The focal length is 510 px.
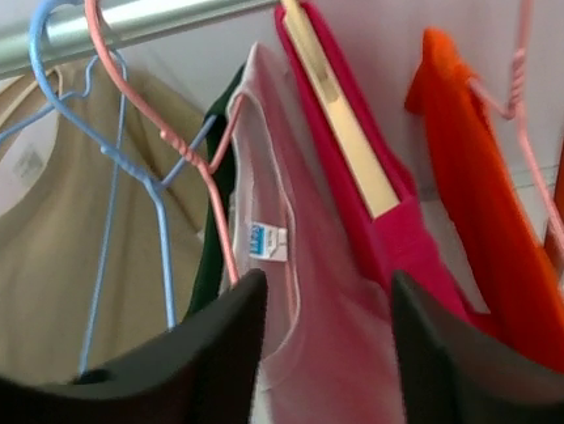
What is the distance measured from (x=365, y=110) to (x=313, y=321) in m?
0.153

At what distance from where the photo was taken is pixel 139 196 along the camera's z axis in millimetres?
482

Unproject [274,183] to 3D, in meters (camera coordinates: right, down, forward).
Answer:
(-0.005, -0.020, 0.371)

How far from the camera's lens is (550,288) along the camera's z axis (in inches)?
10.59

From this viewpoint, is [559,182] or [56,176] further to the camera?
[56,176]

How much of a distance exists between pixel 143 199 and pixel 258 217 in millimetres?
181

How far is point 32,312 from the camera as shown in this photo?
376 mm

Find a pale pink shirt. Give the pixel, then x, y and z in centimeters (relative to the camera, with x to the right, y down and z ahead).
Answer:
(329, 402), at (2.9, 11.7, 31.4)

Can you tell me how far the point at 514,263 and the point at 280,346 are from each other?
165mm

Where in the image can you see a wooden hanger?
(335, 130)

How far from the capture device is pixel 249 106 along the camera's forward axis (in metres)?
0.363

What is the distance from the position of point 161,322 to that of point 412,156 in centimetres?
37.4

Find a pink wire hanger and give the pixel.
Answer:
(543, 194)

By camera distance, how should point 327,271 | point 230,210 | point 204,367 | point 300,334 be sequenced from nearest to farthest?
point 204,367, point 300,334, point 230,210, point 327,271

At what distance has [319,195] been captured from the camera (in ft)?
1.538

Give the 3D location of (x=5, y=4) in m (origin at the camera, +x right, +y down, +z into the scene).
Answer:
(-0.251, -0.190, 0.490)

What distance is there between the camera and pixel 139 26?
202 millimetres

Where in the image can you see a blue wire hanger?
(109, 207)

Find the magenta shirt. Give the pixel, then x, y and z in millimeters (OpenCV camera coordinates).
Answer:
[395, 233], at (49, 9, 215)

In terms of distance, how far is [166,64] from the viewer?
0.542 metres

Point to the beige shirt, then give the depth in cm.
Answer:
[28,246], 37.1 cm

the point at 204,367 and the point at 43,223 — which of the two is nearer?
the point at 204,367

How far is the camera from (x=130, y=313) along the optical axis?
0.471 metres
